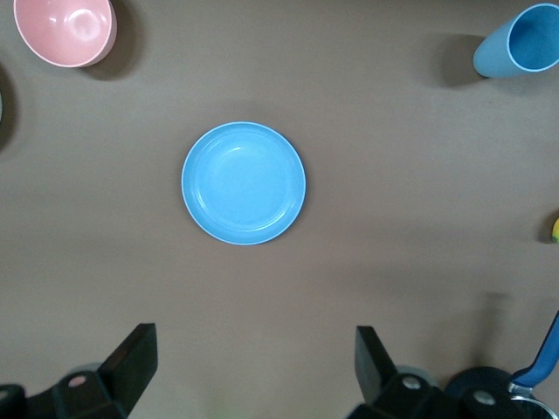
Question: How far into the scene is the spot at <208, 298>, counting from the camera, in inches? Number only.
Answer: 23.9

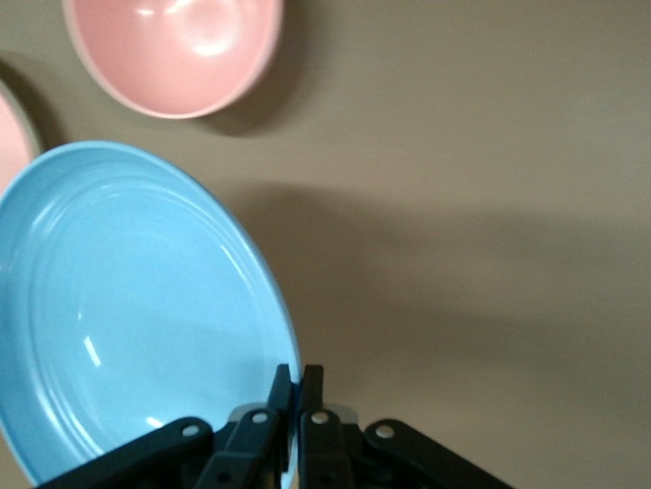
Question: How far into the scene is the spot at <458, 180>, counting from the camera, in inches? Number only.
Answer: 11.3

